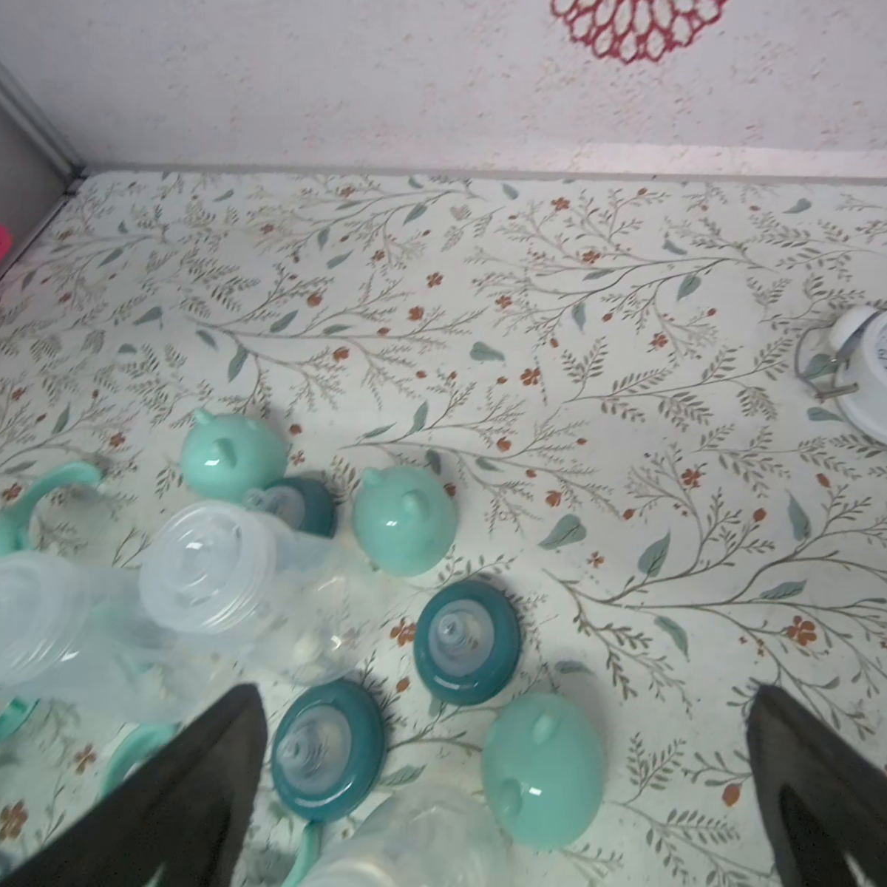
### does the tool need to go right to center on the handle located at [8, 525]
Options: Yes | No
No

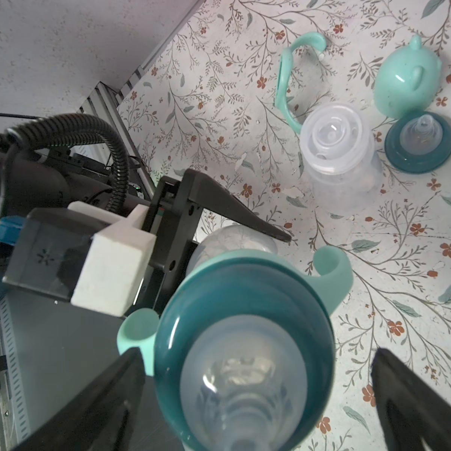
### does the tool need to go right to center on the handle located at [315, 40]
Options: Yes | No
Yes

